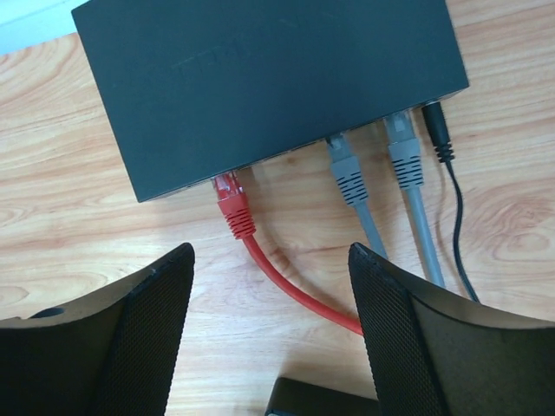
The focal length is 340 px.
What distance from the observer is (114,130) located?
0.540 feet

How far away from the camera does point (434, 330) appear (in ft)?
0.233

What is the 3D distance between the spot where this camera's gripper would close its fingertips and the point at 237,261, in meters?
0.045

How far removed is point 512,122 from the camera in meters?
0.152

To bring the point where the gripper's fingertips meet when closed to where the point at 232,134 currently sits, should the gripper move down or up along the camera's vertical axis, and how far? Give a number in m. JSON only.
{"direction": "up", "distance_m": 0.053}

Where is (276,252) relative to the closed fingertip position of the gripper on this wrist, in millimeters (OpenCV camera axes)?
(3, 5, 34)

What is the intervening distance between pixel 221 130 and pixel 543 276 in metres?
0.167

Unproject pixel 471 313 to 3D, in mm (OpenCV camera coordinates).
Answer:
(44, 24, 73)

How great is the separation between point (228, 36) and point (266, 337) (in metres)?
0.157

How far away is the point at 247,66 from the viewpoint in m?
0.148

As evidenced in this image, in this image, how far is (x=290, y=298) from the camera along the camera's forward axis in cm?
18.5

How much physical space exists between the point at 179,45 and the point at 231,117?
0.136 ft

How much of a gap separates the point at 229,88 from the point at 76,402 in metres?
0.127

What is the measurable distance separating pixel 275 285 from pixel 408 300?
10.8 centimetres

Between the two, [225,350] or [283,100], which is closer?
[283,100]

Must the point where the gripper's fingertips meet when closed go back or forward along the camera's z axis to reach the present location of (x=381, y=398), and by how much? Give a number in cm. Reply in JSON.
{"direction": "back", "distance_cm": 4.2}

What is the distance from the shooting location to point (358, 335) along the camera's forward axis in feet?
0.591

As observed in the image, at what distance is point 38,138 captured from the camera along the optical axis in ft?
0.669

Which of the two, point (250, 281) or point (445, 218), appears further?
point (250, 281)

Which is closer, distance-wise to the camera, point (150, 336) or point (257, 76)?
point (150, 336)

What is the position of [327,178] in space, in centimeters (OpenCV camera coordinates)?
(2.8, -1.4, 17.3)

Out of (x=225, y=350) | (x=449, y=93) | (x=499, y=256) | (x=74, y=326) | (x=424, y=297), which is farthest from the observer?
(x=225, y=350)

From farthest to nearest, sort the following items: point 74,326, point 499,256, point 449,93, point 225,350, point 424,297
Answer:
point 225,350, point 499,256, point 449,93, point 424,297, point 74,326

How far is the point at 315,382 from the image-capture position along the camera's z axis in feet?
0.617

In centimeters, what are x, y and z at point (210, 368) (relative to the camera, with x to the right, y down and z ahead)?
(-3.8, 9.8, 20.0)

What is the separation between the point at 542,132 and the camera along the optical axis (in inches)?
5.93

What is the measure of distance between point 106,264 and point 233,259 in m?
0.083
